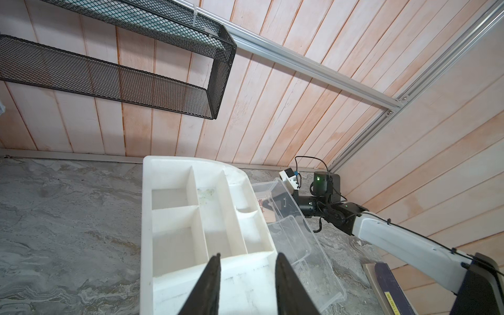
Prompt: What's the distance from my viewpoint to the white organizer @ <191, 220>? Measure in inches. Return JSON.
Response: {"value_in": 9.7}

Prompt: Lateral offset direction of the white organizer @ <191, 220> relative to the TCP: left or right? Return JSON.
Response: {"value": "left"}

